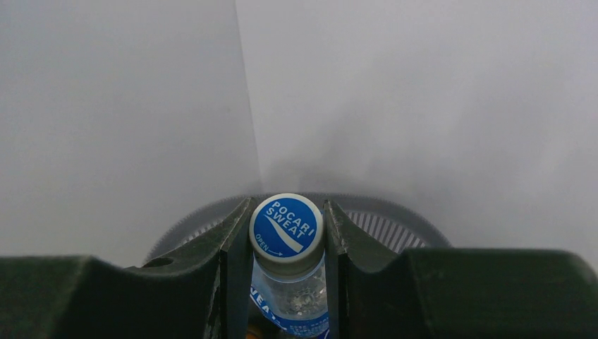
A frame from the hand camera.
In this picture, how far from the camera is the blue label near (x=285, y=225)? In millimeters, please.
119 millimetres
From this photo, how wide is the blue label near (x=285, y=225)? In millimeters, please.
24 millimetres
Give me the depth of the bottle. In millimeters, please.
134 millimetres
